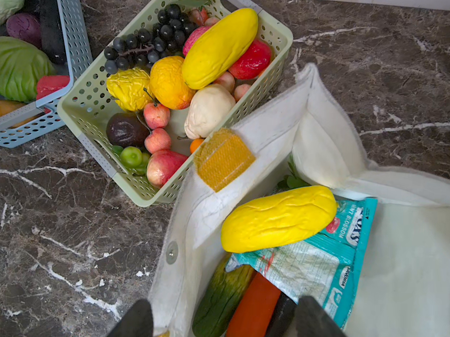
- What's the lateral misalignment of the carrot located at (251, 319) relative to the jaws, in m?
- Right 0.031 m.
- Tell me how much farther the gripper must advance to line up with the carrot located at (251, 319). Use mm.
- Approx. 115 mm.
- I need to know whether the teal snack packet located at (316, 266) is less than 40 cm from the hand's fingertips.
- Yes.
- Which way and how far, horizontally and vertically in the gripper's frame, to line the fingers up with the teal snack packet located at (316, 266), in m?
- Right 0.093 m; down 0.103 m.
